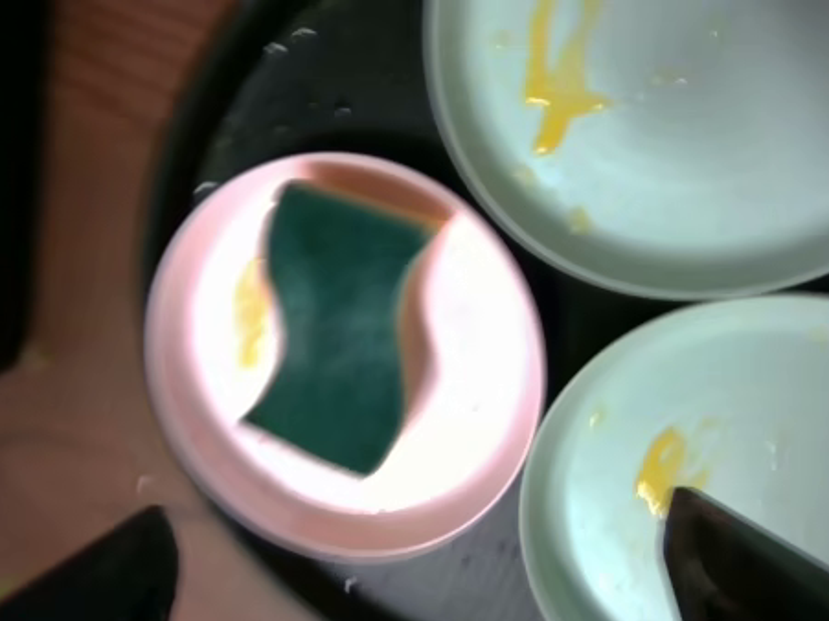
Operator: Distance of the white plate at pixel <826, 401> from the lens?
(1) 1011 millimeters
(2) 2162 millimeters
(3) 472 millimeters
(4) 221 millimeters
Robot: 4
Operator: Distance of the sponge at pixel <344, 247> from the lens?
(1) 237 millimeters
(2) 430 millimeters
(3) 72 millimeters
(4) 130 millimeters
Robot: 1
Operator: hmm, the white plate at pixel <826, 401>... left of my hand or right?
(1) left
(2) right
Robot: 2
Operator: Follow the gripper's pointing line: does it get within 10 millimeters of the sponge?
(1) Yes
(2) No
Robot: 2
